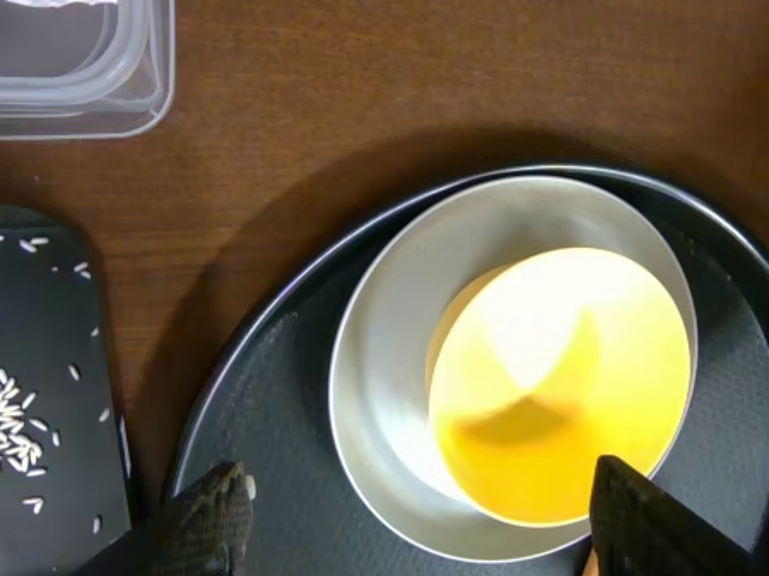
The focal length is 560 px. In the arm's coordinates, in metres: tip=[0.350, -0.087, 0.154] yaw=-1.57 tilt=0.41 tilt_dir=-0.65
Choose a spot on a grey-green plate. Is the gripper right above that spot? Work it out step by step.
Grey-green plate: pixel (381, 402)
Spot straight below the gripper: (334, 328)
Gap right in the image ≈ 0.024 m
Gap up in the image ≈ -0.040 m
Image right, in the arm's axes = (cos(yaw), sin(yaw)) = (cos(-1.57), sin(-1.57)) = (0.001, -1.000)
Image up, in the arm's axes = (-sin(yaw), cos(yaw)) = (1.000, 0.001)
Move = gap right · image right + gap up · image up = 0.024 · (0.001, -1.000) + (-0.040) · (1.000, 0.001) = (-0.040, -0.024) m
Goal = tip + move = (0.350, -0.087) + (-0.040, -0.024) = (0.310, -0.111) m
Distance to move = √((-0.040)² + (-0.024)²) = 0.047 m
Lined up (within 0.02 m)? 0.047 ≥ 0.02, so no
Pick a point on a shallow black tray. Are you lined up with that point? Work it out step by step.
Shallow black tray: pixel (40, 255)
Spot straight below the gripper: (334, 328)
Gap right in the image ≈ -0.113 m
Gap up in the image ≈ 0.030 m
Image right, in the arm's axes = (cos(yaw), sin(yaw)) = (cos(-1.57), sin(-1.57)) = (0.001, -1.000)
Image up, in the arm's axes = (-sin(yaw), cos(yaw)) = (1.000, 0.001)
Move = gap right · image right + gap up · image up = -0.113 · (0.001, -1.000) + 0.030 · (1.000, 0.001) = (0.030, 0.113) m
Goal = tip + move = (0.350, -0.087) + (0.030, 0.113) = (0.380, 0.026) m
Distance to move = √(0.030² + 0.113²) = 0.117 m
Lined up (within 0.02 m)? 0.117 ≥ 0.02, so no
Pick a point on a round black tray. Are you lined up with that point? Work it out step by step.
Round black tray: pixel (766, 308)
Spot straight below the gripper: (334, 328)
Gap right in the image ≈ 0.241 m
Gap up in the image ≈ 0.000 m
Image right, in the arm's axes = (cos(yaw), sin(yaw)) = (cos(-1.57), sin(-1.57)) = (0.001, -1.000)
Image up, in the arm's axes = (-sin(yaw), cos(yaw)) = (1.000, 0.001)
Move = gap right · image right + gap up · image up = 0.241 · (0.001, -1.000) + 0.000 · (1.000, 0.001) = (0.000, -0.241) m
Goal = tip + move = (0.350, -0.087) + (0.000, -0.241) = (0.350, -0.328) m
Distance to move = √(0.000² + (-0.241)²) = 0.241 m
Lined up (within 0.02 m)? 0.241 ≥ 0.02, so no
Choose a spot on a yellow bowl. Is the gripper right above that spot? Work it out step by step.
Yellow bowl: pixel (563, 376)
Spot straight below the gripper: (334, 328)
Gap right in the image ≈ 0.117 m
Gap up in the image ≈ -0.032 m
Image right, in the arm's axes = (cos(yaw), sin(yaw)) = (cos(-1.57), sin(-1.57)) = (0.001, -1.000)
Image up, in the arm's axes = (-sin(yaw), cos(yaw)) = (1.000, 0.001)
Move = gap right · image right + gap up · image up = 0.117 · (0.001, -1.000) + (-0.032) · (1.000, 0.001) = (-0.032, -0.117) m
Goal = tip + move = (0.350, -0.087) + (-0.032, -0.117) = (0.318, -0.204) m
Distance to move = √((-0.032)² + (-0.117)²) = 0.121 m
Lined up (within 0.02 m)? 0.121 ≥ 0.02, so no
